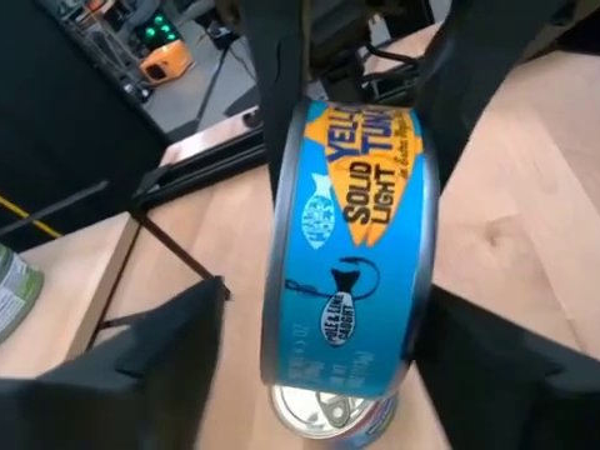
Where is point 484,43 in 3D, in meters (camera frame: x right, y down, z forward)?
(0.043, -0.043, 0.097)

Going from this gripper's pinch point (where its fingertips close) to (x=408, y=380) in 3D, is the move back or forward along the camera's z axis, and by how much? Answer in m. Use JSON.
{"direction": "forward", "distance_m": 0.183}

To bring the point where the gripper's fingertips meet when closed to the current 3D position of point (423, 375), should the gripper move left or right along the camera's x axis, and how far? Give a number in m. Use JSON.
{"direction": "right", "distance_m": 0.025}

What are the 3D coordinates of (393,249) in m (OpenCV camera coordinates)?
(0.019, 0.005, 0.084)

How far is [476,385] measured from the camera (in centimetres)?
7.5

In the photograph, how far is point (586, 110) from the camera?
1.232 feet

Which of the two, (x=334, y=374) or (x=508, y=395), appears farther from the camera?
(x=334, y=374)

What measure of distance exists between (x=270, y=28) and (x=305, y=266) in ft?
0.199

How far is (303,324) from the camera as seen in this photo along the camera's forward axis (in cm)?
8.7

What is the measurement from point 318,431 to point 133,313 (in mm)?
332

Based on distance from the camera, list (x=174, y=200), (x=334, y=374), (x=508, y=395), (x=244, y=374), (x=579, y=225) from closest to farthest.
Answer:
(x=508, y=395) → (x=334, y=374) → (x=579, y=225) → (x=244, y=374) → (x=174, y=200)

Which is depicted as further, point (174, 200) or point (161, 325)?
point (174, 200)

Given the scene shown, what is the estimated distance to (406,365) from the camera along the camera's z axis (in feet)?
0.295

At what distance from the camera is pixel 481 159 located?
1.297ft

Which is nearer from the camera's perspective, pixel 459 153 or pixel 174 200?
pixel 459 153

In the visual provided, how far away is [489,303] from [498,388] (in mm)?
258

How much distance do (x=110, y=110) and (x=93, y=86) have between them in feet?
0.361

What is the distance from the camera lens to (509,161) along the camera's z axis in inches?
14.88

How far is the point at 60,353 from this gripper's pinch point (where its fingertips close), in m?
0.226

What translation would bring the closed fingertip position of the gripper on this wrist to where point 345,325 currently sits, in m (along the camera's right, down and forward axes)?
(0.005, 0.001, -0.024)

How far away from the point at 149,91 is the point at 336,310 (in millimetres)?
4589

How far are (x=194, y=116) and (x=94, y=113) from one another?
1653 millimetres

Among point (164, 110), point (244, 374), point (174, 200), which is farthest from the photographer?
point (164, 110)

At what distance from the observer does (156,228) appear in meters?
0.359

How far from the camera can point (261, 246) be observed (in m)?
0.465

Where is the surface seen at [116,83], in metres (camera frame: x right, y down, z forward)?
(-0.755, -0.584, 1.622)

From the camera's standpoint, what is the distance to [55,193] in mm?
1582
